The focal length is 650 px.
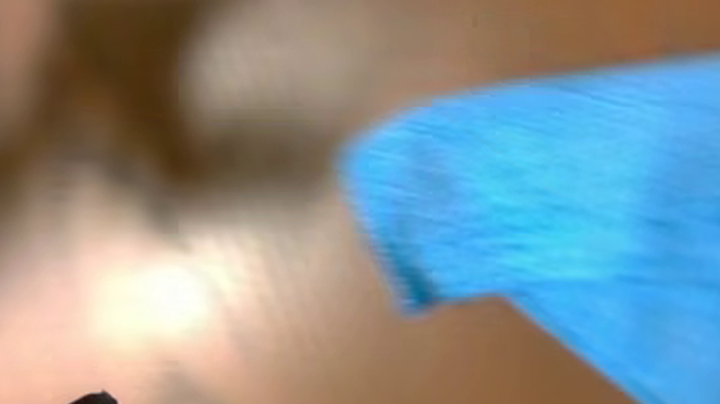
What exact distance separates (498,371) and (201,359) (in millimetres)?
125

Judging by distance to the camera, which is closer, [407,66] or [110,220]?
[407,66]

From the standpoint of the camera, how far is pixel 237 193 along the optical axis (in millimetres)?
262

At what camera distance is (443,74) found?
0.229 meters

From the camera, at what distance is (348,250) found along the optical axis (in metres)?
0.249

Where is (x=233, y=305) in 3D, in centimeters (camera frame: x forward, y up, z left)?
(26.9, -4.2, 5.1)

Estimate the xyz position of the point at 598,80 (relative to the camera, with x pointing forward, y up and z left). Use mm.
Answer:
(212, 42, -81)

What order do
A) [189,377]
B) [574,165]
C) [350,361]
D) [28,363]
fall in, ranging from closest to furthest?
1. [574,165]
2. [350,361]
3. [189,377]
4. [28,363]

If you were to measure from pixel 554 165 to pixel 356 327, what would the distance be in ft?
0.322

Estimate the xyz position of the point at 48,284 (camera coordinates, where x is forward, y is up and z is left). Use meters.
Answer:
(0.298, -0.036, 0.136)

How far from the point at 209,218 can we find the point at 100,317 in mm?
72

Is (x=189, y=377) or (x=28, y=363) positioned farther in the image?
(x=28, y=363)

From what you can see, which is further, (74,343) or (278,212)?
(74,343)

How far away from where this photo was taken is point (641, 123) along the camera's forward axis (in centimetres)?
20.8

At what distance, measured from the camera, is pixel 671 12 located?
0.202m

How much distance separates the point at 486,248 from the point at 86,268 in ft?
0.573

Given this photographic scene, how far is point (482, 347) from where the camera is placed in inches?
9.27

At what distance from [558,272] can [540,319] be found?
19 mm

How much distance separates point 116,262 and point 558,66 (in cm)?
19.8

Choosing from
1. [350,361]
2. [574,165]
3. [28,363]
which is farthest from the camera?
[28,363]

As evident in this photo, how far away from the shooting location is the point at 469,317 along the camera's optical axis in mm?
236

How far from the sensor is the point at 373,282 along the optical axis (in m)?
0.247

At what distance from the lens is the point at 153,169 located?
273mm
